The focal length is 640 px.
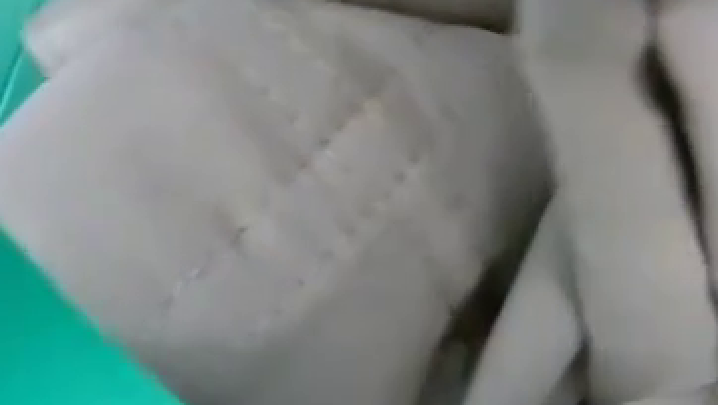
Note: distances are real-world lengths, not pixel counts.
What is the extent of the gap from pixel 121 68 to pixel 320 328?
36 millimetres

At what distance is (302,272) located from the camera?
67 millimetres

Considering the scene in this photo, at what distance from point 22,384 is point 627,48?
10.7cm

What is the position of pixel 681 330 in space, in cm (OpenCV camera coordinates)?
(3.9, 1.6, 8.0)

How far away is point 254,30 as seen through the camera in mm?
74

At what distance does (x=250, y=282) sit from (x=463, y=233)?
0.079 ft

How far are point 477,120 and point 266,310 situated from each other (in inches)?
1.26

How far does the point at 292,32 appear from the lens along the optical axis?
74 mm

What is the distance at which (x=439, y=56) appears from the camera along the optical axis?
75 millimetres

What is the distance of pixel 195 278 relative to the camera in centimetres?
6.6

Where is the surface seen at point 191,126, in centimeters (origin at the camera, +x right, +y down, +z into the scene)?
(-1.8, -0.8, 6.9)

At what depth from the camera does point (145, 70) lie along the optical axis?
71 mm

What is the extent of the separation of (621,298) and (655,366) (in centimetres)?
1.1

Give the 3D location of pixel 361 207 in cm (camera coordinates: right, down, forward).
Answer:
(0.0, 0.1, 6.9)

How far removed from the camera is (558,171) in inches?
2.88

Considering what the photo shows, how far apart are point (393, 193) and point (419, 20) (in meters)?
0.022

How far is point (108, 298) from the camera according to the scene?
0.066 m

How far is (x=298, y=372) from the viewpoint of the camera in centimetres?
6.5
